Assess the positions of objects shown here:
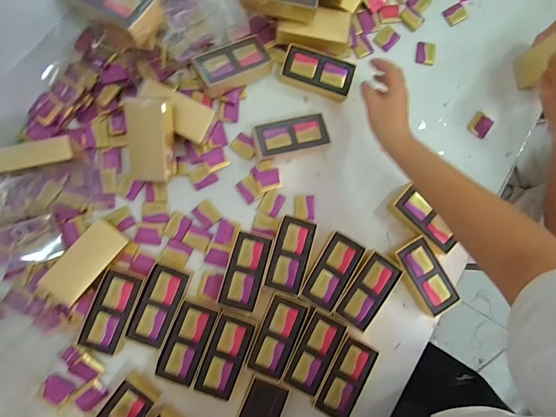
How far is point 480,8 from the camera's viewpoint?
0.58 metres

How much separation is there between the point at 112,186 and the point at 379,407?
53.2 centimetres

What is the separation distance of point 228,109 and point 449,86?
0.40 m

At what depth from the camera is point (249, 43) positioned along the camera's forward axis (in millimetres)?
489

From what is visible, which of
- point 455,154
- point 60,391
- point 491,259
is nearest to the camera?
point 491,259

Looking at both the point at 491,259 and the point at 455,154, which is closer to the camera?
the point at 491,259

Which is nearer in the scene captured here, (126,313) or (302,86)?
(126,313)

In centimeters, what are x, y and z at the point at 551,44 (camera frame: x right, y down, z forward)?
(43.4, -26.1, 49.0)

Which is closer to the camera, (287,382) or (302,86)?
(287,382)

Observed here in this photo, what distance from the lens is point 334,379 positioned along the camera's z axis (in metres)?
0.45

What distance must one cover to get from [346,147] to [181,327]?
1.245 ft

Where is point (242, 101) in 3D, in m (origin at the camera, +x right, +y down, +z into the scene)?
(-0.058, -0.178, 0.513)

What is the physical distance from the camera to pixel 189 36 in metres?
0.50

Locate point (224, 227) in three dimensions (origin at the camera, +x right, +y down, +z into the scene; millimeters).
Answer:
(-85, 30, 488)

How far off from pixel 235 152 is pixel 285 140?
0.280ft

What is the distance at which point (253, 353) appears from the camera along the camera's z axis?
44.3 cm

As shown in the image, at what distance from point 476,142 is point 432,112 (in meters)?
0.09

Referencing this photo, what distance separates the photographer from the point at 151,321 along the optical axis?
0.44 m

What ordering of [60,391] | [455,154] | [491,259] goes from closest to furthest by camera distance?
[491,259] < [60,391] < [455,154]

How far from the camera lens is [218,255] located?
1.574ft

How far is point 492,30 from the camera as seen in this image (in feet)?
1.86

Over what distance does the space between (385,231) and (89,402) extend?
0.51m

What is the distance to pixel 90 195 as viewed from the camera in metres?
0.47
